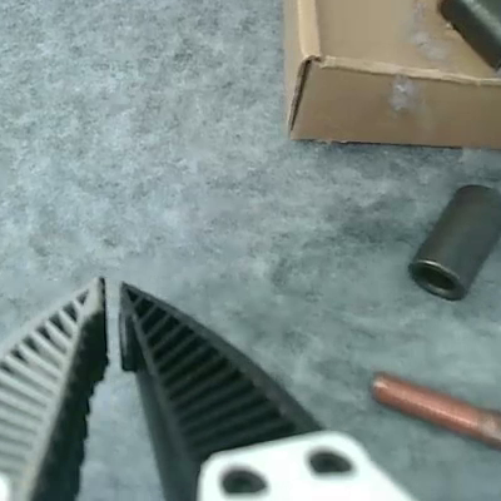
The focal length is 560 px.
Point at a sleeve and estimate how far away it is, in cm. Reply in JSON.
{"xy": [462, 241], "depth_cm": 16.3}
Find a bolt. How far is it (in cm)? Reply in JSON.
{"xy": [470, 420], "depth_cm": 14.7}
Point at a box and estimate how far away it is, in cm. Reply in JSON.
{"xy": [395, 105], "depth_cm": 17.0}
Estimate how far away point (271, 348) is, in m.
0.166
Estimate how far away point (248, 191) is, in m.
0.189
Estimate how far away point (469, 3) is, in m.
0.203
